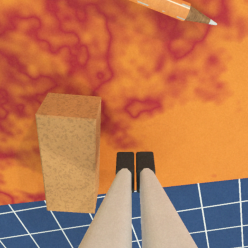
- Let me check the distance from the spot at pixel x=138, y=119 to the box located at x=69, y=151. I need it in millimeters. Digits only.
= 41
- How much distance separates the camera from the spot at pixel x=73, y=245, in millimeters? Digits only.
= 215
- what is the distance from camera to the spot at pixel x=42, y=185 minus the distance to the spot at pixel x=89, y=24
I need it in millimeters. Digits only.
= 55
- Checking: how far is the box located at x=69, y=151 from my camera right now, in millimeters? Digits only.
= 133
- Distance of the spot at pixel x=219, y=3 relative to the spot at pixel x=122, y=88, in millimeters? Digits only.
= 58
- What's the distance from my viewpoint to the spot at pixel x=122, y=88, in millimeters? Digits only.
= 140
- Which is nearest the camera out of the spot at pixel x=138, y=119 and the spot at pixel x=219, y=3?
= spot at pixel x=219, y=3
